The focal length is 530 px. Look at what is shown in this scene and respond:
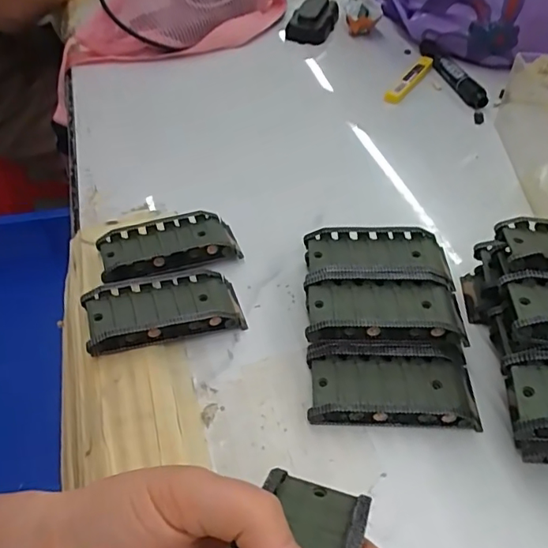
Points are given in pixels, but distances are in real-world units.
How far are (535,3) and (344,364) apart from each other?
477mm

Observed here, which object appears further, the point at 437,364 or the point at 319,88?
the point at 319,88

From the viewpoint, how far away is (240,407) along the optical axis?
1.011 ft

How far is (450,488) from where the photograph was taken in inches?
10.96

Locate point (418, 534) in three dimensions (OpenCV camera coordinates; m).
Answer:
(0.072, 0.129, 0.262)

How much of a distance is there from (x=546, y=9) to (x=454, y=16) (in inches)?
3.67

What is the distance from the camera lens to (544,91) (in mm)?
507

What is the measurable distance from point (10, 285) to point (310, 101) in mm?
484

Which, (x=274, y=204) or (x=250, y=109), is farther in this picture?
(x=274, y=204)

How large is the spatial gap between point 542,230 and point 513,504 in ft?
0.541

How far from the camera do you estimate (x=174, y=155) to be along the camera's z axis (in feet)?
2.671

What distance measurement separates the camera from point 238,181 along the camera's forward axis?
882 millimetres

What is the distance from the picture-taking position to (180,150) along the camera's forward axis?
805 millimetres

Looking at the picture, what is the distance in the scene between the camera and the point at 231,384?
318 mm

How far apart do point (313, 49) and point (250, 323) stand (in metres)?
0.459

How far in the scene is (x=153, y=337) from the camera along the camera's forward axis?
1.059 ft

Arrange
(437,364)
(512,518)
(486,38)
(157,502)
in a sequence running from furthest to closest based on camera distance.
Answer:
(486,38) → (437,364) → (512,518) → (157,502)

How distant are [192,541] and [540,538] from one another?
0.593ft

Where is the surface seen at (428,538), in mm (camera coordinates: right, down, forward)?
(76, 131, 261)

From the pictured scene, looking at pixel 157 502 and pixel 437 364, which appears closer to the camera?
pixel 157 502

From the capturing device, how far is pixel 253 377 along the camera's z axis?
1.055 feet

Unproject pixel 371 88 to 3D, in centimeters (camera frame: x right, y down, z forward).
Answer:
(14.1, -26.9, 76.4)

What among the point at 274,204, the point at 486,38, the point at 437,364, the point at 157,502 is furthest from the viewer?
the point at 274,204
